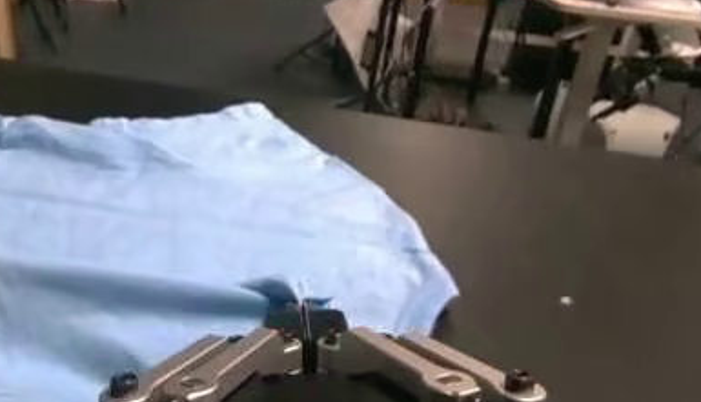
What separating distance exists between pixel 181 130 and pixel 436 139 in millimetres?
219

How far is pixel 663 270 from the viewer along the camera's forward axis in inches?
15.80

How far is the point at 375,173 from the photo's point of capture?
0.460 meters

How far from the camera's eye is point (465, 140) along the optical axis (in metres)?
0.545

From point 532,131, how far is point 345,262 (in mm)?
2052

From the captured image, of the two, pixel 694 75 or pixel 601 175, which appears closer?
pixel 601 175

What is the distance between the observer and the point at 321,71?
326.1 cm

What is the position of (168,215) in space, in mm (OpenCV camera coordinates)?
(-109, 9, 348)

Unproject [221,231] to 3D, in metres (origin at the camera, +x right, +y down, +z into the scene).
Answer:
(-0.075, 0.018, 0.342)

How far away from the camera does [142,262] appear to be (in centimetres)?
30.0

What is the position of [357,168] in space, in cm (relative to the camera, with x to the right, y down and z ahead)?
(0.4, -2.5, 46.5)

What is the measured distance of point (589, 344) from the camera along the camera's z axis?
1.064 feet

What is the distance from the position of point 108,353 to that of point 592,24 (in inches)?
52.32

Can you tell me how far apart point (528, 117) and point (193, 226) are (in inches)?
115.39

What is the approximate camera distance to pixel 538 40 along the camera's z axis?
11.706 feet

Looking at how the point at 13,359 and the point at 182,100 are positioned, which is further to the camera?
the point at 182,100

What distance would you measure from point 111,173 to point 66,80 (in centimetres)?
20.2

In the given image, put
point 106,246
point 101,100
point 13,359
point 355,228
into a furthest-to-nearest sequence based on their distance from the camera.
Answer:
point 101,100, point 355,228, point 106,246, point 13,359

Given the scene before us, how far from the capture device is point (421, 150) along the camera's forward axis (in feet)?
1.676

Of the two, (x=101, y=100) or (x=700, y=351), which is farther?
(x=101, y=100)

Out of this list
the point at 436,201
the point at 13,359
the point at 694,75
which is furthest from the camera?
the point at 694,75

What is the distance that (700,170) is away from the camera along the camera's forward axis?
1.846ft

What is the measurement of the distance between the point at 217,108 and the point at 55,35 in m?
3.262
